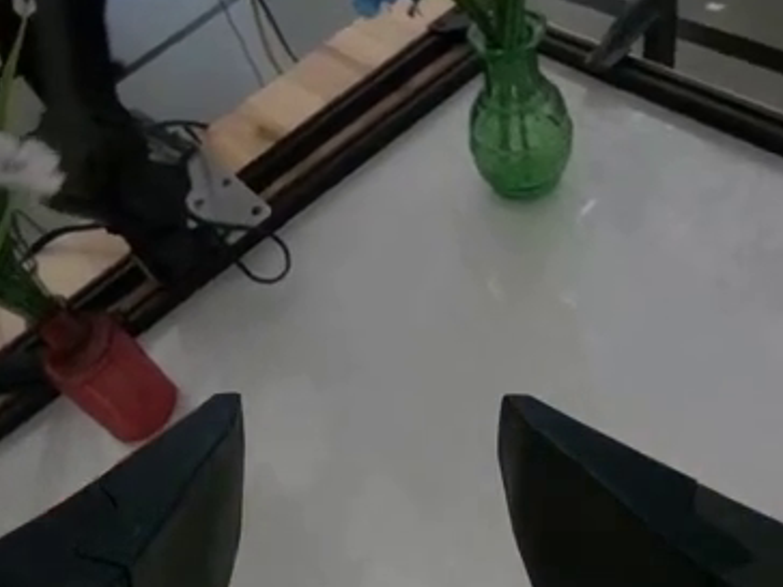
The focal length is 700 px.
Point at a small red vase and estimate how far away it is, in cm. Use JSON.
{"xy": [110, 377], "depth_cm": 46.4}
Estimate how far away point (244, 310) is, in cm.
56.3
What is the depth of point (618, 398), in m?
0.423
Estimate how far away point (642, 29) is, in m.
0.569
